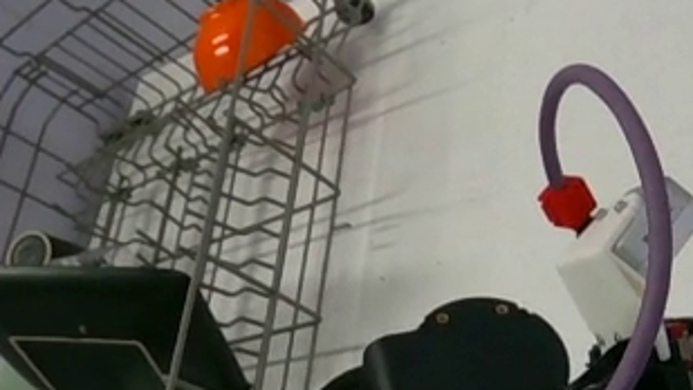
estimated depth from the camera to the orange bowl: 75.6 cm
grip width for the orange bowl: 9.6 cm
